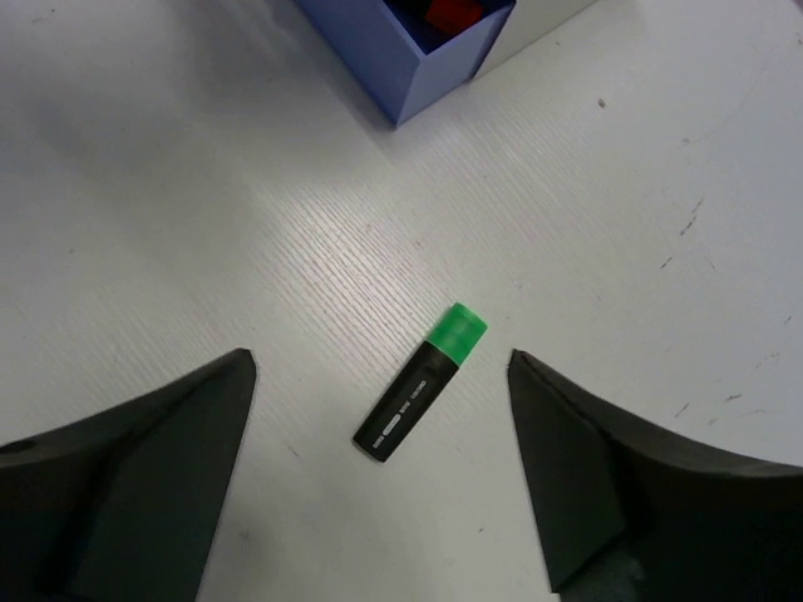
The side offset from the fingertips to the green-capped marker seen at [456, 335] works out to 4 centimeters to the right.
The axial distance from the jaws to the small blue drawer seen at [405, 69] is 19 centimeters.
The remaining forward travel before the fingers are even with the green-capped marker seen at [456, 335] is 10 centimeters.
